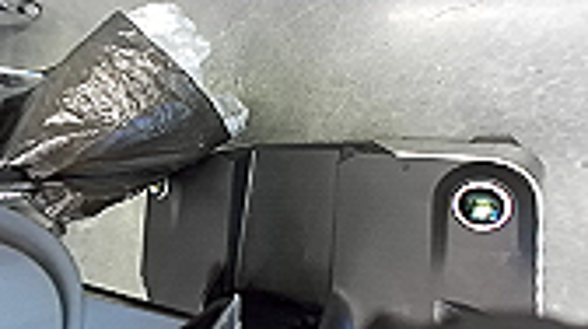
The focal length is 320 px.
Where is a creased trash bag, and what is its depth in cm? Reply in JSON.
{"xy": [120, 124], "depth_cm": 42.9}
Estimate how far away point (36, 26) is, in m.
1.378
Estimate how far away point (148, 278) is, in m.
0.623
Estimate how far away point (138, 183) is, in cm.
50.0
